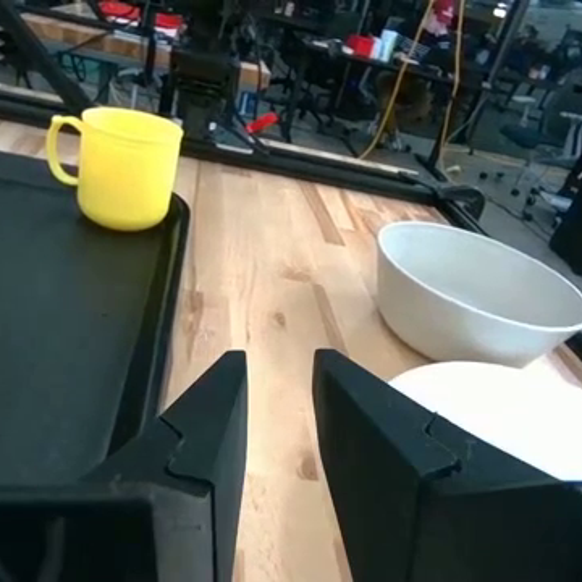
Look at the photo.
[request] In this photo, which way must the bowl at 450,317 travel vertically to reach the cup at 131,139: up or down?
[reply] up
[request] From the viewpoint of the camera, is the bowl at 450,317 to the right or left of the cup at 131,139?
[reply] right
